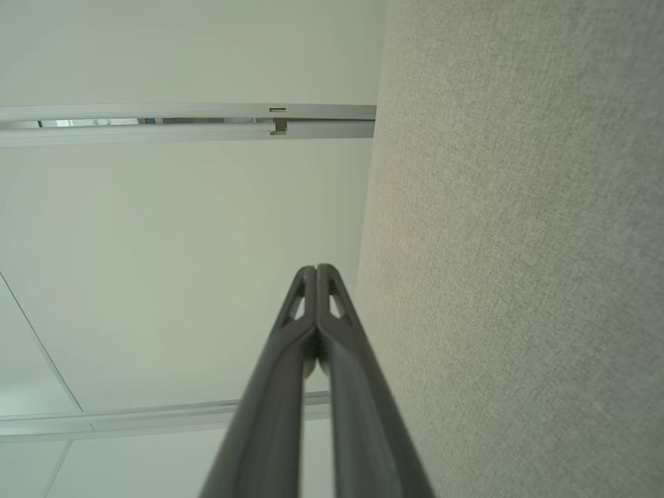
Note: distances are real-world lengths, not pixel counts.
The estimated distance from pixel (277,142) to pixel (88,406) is 113 cm.
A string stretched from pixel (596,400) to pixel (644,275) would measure 6 cm.
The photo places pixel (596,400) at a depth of 15 cm.
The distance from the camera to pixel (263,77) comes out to 70 cm.
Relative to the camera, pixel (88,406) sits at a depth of 111 cm.
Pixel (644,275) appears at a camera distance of 13 cm.
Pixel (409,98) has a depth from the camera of 31 cm.
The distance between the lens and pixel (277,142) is 78 cm.
